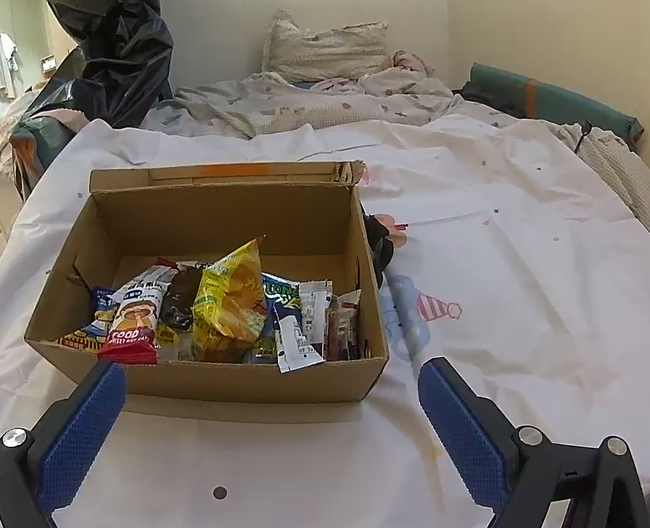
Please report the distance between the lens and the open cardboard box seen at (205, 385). 25.0 cm
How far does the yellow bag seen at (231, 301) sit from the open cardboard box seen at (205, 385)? 6.9 cm
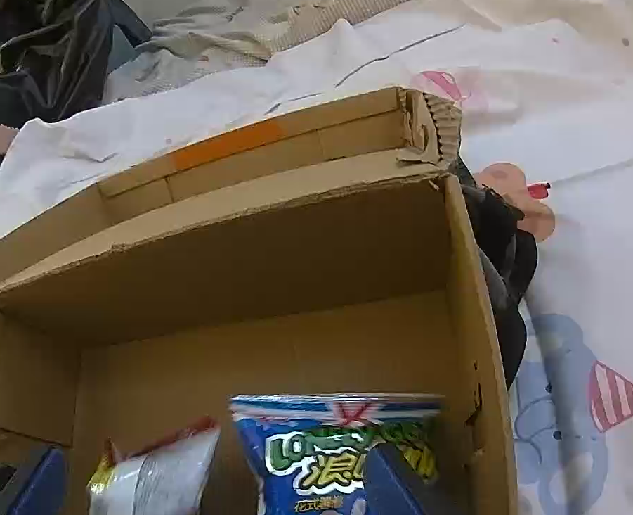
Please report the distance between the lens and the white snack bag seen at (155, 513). 17.1 cm
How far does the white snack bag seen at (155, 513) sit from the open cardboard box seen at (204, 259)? 12.8 cm
